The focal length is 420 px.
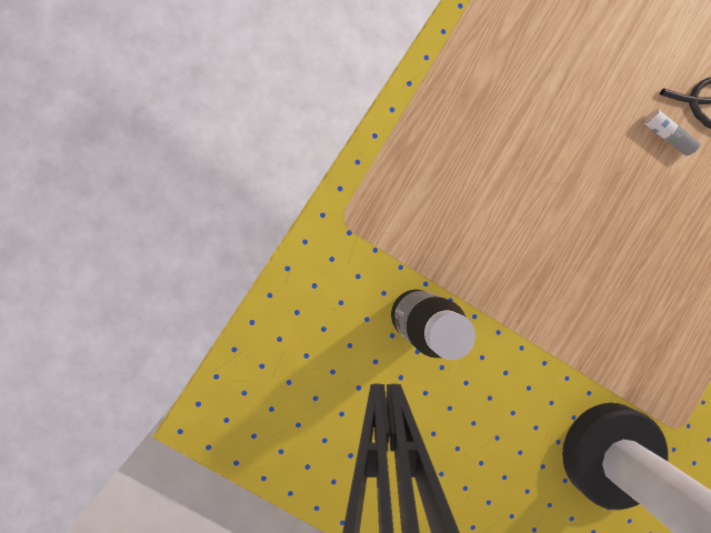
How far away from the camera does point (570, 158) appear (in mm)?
371

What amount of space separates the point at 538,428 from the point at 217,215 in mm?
850

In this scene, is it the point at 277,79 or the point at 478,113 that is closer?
the point at 478,113

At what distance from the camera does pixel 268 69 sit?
1016 millimetres

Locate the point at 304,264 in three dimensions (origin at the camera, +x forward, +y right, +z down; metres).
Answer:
(0.348, -0.042, -0.001)

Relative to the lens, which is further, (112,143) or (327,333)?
(112,143)

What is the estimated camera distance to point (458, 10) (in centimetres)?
35.4

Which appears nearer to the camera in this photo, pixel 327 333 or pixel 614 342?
pixel 327 333

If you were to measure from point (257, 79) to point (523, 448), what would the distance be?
37.83 inches

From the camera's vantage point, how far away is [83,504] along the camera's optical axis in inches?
39.77

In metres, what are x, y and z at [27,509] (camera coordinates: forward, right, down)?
(0.995, -0.771, 0.570)

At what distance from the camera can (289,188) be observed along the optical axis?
3.394 ft

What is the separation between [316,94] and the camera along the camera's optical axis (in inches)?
40.63

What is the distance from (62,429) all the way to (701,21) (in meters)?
1.319

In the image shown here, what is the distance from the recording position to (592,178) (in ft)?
1.230

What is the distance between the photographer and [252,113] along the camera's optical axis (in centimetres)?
101.6

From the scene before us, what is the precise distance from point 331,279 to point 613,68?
30.9cm
